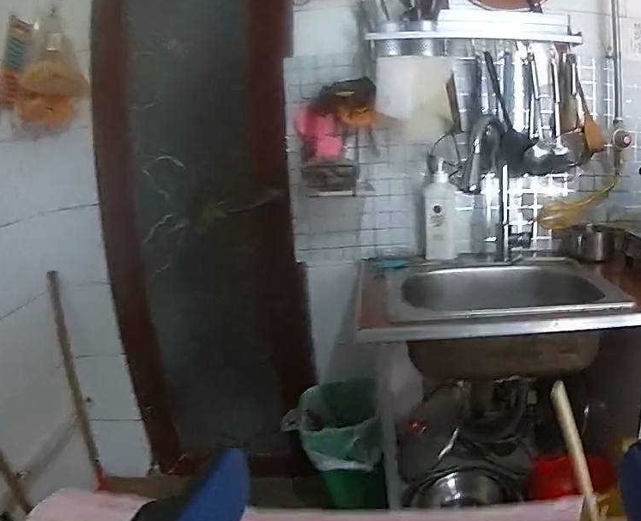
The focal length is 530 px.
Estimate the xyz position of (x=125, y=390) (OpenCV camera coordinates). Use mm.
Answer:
(-697, 432, 1732)

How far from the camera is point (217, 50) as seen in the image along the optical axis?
1474 mm

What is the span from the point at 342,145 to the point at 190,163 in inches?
18.38

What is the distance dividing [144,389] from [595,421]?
1430 millimetres

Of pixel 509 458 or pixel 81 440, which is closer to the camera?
pixel 509 458

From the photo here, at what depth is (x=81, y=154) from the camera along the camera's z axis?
1574 millimetres

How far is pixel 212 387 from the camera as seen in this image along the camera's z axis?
172.2cm

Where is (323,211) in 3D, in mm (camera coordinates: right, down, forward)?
(6, -140, 1522)

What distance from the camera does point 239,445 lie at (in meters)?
1.757

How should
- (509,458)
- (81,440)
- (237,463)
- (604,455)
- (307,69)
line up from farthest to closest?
1. (81,440)
2. (307,69)
3. (509,458)
4. (604,455)
5. (237,463)

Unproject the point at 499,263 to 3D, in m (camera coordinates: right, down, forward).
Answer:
(0.475, 0.005, 1.356)

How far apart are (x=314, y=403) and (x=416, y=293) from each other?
505 mm

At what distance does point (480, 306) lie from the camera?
1.063m

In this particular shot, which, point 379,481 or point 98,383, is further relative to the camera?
point 98,383

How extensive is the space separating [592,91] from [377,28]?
2.120 feet

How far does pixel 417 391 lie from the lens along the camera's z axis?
159.0 cm

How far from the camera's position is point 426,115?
4.304 feet

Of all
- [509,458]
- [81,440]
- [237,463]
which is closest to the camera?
[237,463]

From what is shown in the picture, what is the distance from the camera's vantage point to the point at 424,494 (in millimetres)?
1220

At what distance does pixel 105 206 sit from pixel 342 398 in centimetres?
95.8

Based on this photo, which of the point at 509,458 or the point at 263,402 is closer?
the point at 509,458

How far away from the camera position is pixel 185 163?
156.1 centimetres

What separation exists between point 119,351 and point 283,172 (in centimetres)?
81.6
